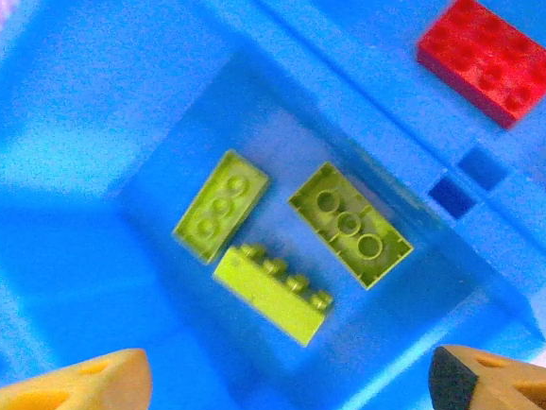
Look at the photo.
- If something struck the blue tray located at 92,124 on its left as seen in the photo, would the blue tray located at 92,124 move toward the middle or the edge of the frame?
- The middle.
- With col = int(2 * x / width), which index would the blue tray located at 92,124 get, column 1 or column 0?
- Column 0.
